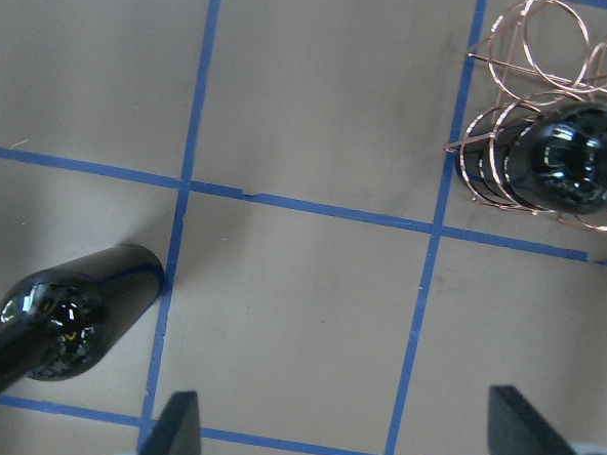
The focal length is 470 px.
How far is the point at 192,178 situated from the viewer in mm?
449

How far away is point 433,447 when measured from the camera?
0.484 meters

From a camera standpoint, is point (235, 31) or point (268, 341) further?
point (268, 341)

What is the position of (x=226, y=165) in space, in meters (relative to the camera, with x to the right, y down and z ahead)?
(-0.073, -0.059, 0.448)

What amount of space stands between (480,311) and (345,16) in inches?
12.31

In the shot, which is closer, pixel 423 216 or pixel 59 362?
pixel 59 362

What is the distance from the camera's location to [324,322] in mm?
467

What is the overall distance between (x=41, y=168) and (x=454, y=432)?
48.1cm

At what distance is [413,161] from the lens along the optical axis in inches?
17.82

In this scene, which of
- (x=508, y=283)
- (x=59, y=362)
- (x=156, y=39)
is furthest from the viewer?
(x=508, y=283)

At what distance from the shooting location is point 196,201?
0.451 meters

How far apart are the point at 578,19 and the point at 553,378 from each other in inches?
13.88

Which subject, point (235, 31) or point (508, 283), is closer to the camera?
point (235, 31)

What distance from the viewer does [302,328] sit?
467mm

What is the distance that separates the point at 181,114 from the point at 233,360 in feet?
0.795

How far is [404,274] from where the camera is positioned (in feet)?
1.523

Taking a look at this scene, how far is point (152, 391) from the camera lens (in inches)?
18.48

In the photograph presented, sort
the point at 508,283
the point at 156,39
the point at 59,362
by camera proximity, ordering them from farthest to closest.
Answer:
the point at 508,283 > the point at 156,39 > the point at 59,362

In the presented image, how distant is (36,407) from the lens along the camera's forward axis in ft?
1.537

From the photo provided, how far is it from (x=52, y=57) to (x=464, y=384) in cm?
50.6

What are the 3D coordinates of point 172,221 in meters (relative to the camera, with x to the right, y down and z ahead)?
(-0.125, -0.005, 0.453)

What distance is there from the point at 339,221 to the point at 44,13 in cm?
33.2

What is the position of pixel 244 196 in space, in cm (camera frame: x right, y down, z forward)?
(-5.6, -3.0, 45.2)
